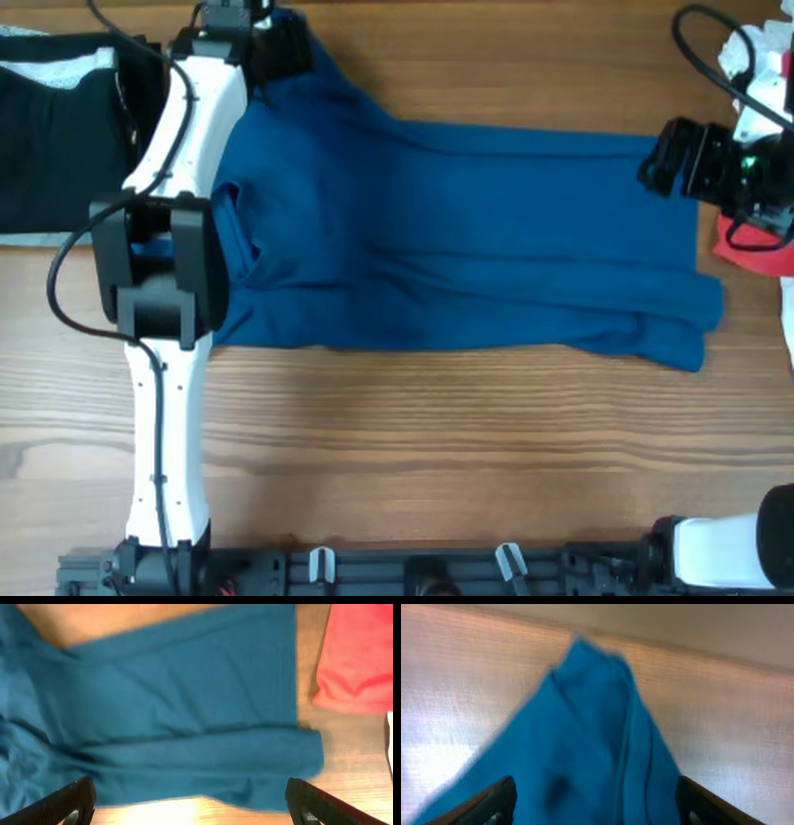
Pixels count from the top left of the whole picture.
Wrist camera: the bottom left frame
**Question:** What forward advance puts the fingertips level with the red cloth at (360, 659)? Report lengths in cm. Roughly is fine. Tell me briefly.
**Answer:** 19 centimetres forward.

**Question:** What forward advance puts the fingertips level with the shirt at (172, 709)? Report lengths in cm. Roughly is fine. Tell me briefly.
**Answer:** 24 centimetres forward.

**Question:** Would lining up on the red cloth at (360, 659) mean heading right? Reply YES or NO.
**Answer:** YES

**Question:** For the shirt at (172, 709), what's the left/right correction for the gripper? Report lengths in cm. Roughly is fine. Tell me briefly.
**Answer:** Roughly 4 centimetres to the left for the shirt at (172, 709).

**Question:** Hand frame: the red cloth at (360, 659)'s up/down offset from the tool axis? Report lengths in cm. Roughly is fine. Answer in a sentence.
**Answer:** Shift 3 centimetres up to line up.

